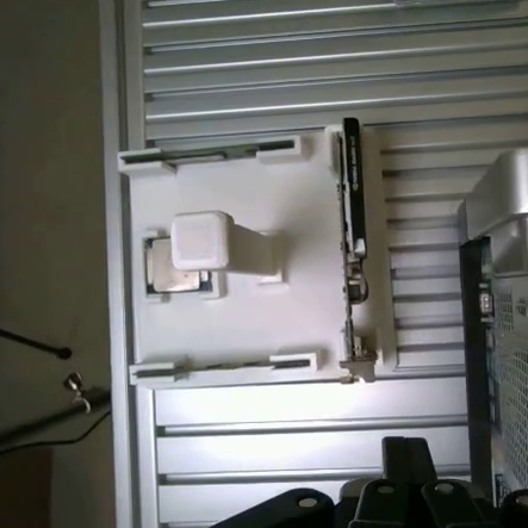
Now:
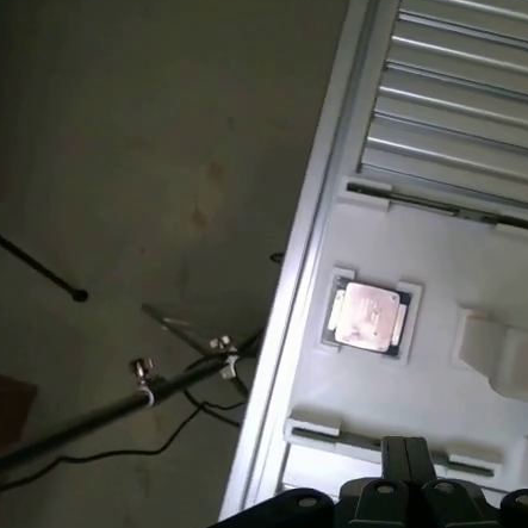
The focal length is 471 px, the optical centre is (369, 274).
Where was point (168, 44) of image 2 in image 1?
[75, 100]
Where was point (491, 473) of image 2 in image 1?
[308, 362]
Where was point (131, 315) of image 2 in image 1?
hidden
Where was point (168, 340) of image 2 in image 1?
hidden
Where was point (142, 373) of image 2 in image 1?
[76, 387]
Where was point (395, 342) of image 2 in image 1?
[204, 278]
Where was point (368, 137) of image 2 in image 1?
[147, 116]
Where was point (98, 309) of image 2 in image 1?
[82, 358]
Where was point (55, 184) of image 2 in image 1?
[12, 258]
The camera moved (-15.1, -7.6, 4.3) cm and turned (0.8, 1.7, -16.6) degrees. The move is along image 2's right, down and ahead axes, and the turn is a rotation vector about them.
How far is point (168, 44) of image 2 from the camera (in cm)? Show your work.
In image 1: (75, 100)
Lens distortion: small
Without the rotation = (75, 100) rotated by (-0.8, -1.7, 16.6) degrees = (120, 25)
Shift in x = 120 − 168 = -48 px
Pixels from centre = 120 − 369 = -249 px
Depth = (focal length × move right − pixels from centre × move ahead) ÷ shift = (471 × (-15.1) − (-249) × 4.3) ÷ (-48) = (-7112.1 − (-1070.7)) ÷ (-48) = -6041.4 ÷ (-48) = 125.9 cm
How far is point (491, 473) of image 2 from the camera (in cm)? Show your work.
In image 1: (308, 362)
Lens distortion: small
Without the rotation = (308, 362) rotated by (-0.8, -1.7, 16.6) degrees = (270, 346)
Shift in x = 270 − 491 = -221 px
Pixels from centre = 270 − 369 = -99 px
Depth = (focal length × move right − pixels from centre × move ahead) ÷ shift = (471 × (-15.1) − (-99) × 4.3) ÷ (-221) = (-7112.1 − (-425.7)) ÷ (-221) = -6686.4 ÷ (-221) = 30.3 cm
